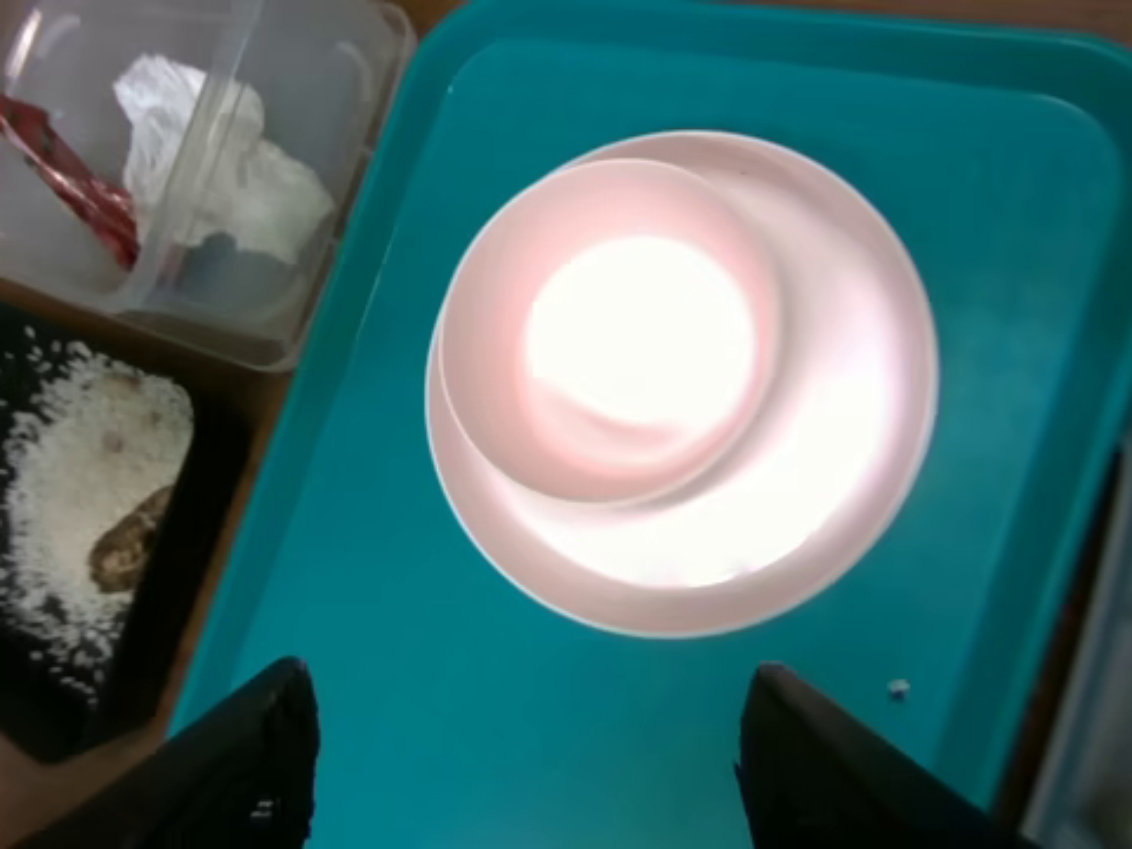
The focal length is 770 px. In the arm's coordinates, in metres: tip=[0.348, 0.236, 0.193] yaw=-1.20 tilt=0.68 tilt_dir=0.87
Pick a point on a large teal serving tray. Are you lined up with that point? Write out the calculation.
Large teal serving tray: at (529, 732)
Spot straight below the gripper: (719, 602)
Offset right in the image ≈ -0.077 m
Offset up in the image ≈ -0.054 m
Image right, in the arm's axes = (cos(yaw), sin(yaw)) = (cos(-1.20), sin(-1.20)) = (0.362, -0.932)
Image up, in the arm's axes = (-sin(yaw), cos(yaw)) = (0.932, 0.362)
Move = offset right × image right + offset up × image up = -0.077 × (0.362, -0.932) + (-0.054) × (0.932, 0.362) = (-0.078, 0.052) m
New position = tip + move = (0.348, 0.236) + (-0.078, 0.052) = (0.270, 0.288) m
Distance to move = √((-0.078)² + 0.052²) = 0.094 m
Lined up (within 0.02 m)? 0.094 ≥ 0.02, so no
